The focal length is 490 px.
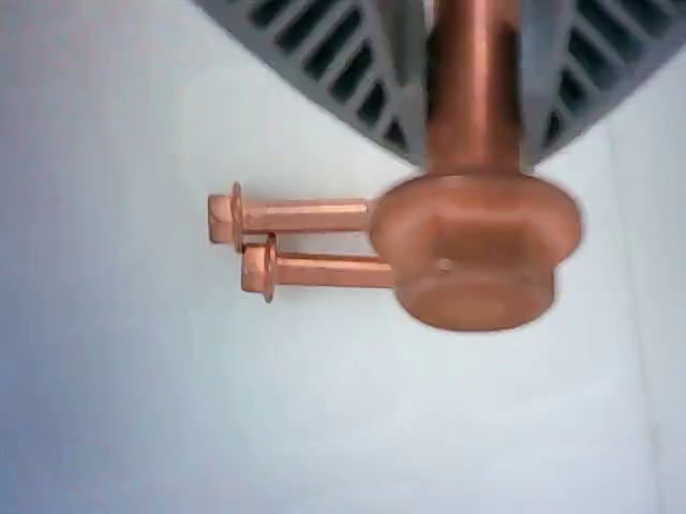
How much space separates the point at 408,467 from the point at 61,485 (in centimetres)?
20.2

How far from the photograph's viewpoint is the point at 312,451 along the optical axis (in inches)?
11.02

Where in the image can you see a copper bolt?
(473, 251)

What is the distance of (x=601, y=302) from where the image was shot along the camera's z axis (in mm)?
288

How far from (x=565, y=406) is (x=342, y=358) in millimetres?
128

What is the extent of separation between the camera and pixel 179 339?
0.986ft

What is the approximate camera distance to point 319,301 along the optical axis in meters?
0.300

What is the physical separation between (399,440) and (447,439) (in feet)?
0.089

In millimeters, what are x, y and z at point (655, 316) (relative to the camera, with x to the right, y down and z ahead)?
(188, 38, 284)

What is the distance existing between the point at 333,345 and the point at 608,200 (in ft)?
0.626

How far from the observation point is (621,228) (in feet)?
0.975

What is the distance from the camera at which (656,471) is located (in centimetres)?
26.4

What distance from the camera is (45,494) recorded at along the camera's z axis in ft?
0.936

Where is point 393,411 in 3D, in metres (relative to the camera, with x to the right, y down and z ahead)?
(0.036, 0.093, 0.282)

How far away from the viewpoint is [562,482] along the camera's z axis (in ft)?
0.873
